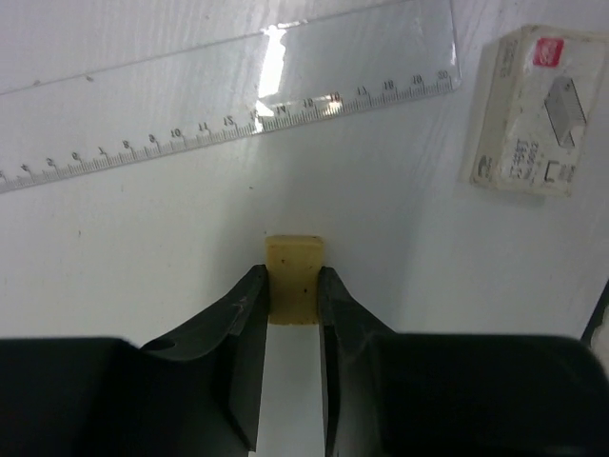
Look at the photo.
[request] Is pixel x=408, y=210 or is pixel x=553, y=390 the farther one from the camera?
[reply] Pixel x=408, y=210 sits farther back.
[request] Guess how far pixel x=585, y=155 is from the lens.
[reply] It's about 143 millimeters away.
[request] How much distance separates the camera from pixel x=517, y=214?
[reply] It's roughly 148 millimeters from the lens.
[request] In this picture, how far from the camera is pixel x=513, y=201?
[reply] Somewhere near 147 millimeters.
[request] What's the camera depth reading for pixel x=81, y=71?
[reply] About 129 millimeters.
